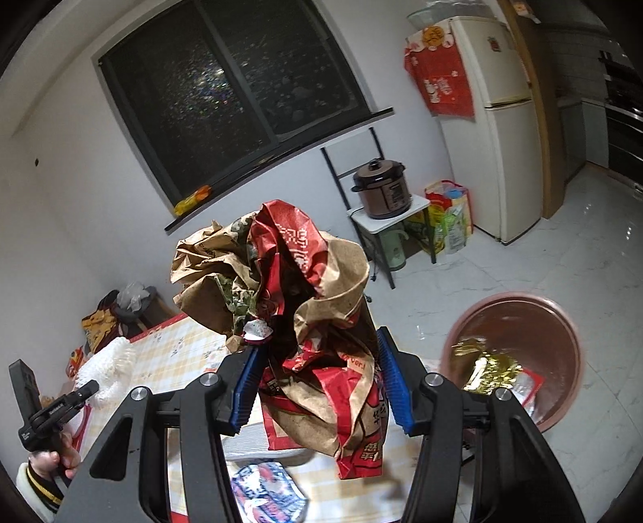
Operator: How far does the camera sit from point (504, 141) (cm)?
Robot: The depth is 91.0 cm.
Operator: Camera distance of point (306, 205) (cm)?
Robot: Estimated at 149.2 cm.
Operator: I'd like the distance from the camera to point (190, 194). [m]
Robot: It's roughly 1.361 m from the lens.
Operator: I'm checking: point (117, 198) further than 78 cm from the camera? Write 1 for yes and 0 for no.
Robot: 1
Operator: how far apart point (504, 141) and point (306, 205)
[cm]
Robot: They're about 122.2 cm apart.
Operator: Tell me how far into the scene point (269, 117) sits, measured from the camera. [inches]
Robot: Depth: 51.7 in.
